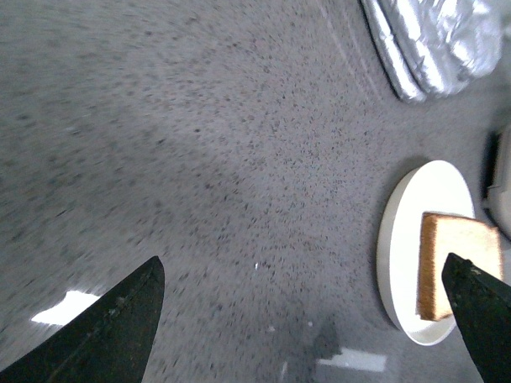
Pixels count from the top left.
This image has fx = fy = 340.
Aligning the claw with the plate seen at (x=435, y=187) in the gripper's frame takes 6.8 in right and 3.9 in down.
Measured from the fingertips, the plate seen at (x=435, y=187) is 12.4 in away.
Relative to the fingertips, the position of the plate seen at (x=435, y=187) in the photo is higher.
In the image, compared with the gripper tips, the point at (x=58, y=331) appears lower.
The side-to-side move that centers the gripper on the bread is 7.7 in right.
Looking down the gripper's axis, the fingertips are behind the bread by 7.9 in.
